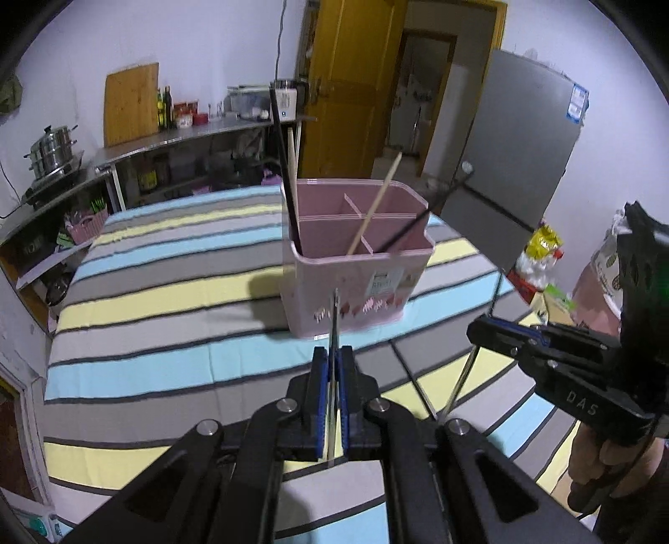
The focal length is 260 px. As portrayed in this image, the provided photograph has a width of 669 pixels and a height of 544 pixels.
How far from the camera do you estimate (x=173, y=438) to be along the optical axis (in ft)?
0.572

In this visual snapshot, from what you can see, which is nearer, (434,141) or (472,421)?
(472,421)

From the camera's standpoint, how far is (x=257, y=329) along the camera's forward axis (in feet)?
0.902

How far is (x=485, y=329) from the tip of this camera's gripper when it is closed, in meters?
0.103

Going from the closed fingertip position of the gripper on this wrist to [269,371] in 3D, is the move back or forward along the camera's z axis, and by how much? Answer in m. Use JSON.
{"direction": "forward", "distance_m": 0.113}

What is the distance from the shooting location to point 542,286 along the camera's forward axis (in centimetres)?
104.3

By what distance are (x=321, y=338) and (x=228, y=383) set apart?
4.41 inches

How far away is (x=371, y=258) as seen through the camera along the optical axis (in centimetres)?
22.0

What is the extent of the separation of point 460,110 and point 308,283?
3054 mm

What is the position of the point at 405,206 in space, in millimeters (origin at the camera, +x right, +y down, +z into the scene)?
(86, -92, 277)

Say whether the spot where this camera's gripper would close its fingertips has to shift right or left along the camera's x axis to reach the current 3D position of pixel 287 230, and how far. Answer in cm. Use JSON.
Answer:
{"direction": "left", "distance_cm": 4.0}

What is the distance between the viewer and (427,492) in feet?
0.142

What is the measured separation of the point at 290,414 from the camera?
75 millimetres

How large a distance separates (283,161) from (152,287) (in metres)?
0.256

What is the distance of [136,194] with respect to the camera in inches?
40.43

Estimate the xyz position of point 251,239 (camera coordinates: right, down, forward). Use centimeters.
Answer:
(-12.3, -7.4, 38.2)

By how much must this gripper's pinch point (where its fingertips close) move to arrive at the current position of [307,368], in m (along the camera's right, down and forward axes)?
(-0.024, 0.047, 0.123)

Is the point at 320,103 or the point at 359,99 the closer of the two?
the point at 320,103

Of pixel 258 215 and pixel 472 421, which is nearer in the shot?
pixel 472 421

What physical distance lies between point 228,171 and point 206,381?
139.8cm

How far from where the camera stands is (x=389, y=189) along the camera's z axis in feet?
0.926

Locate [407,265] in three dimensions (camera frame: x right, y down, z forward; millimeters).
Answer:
(76, -22, 245)

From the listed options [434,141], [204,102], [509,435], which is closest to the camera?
[509,435]

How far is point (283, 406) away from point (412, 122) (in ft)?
14.018

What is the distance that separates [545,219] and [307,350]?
57.64 inches

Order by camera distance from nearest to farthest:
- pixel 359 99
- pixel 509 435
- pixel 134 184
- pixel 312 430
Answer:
1. pixel 312 430
2. pixel 509 435
3. pixel 134 184
4. pixel 359 99

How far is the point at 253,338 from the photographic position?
266 mm
